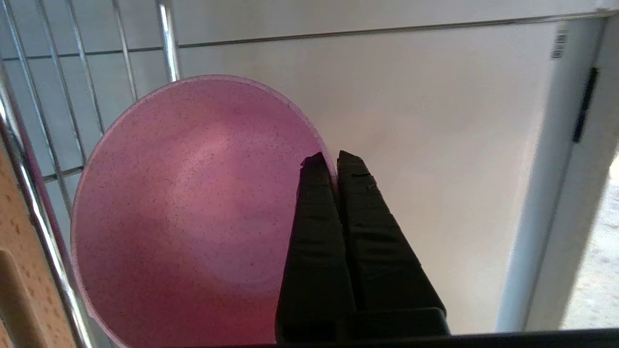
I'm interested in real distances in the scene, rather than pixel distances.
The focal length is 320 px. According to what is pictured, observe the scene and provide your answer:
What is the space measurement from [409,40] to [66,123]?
39.2 centimetres

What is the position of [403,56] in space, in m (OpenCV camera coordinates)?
(0.063, -0.082, 0.208)

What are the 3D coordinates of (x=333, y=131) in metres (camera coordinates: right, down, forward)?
(0.019, -0.038, 0.247)

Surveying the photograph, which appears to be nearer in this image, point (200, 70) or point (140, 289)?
point (140, 289)

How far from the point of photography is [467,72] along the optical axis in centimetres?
19.8

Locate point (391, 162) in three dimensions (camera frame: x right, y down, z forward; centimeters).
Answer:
(6.3, -1.3, 24.0)

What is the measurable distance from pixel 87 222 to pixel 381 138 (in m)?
0.190

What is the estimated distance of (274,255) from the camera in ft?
0.575

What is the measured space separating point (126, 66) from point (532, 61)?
33.4 centimetres

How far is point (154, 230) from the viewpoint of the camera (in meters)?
0.172

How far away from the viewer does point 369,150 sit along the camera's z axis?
243mm

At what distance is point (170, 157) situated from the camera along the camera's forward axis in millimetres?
175

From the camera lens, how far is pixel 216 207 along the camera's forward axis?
178 millimetres

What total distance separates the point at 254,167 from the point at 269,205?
2.3cm

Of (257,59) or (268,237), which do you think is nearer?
(268,237)

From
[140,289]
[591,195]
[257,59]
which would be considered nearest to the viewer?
[140,289]

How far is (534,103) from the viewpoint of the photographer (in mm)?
193

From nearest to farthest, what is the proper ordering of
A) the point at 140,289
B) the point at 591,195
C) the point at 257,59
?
the point at 140,289 → the point at 591,195 → the point at 257,59

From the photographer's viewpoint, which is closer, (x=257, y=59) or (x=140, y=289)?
(x=140, y=289)

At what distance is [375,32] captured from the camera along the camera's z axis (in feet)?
0.681

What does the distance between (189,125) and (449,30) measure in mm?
165

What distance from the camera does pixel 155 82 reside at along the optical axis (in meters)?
0.298

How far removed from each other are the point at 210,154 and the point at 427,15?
0.157m
